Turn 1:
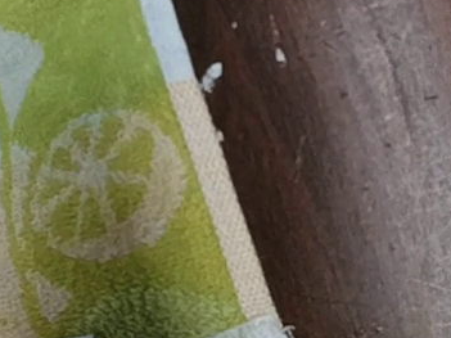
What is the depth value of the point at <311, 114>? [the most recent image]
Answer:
94 millimeters
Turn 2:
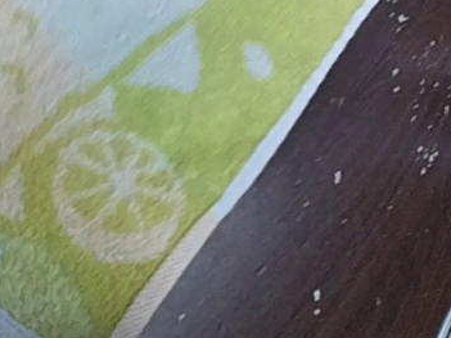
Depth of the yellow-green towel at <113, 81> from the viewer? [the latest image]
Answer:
113 millimeters
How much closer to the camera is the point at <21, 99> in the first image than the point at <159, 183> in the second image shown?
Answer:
24 millimeters
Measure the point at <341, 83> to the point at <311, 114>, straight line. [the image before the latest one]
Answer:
10 millimeters
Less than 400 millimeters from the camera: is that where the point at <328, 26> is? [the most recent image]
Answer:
yes
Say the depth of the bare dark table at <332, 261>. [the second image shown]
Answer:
177 millimeters
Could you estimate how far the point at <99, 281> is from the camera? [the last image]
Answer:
106 millimeters
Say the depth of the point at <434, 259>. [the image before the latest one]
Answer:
91 millimeters
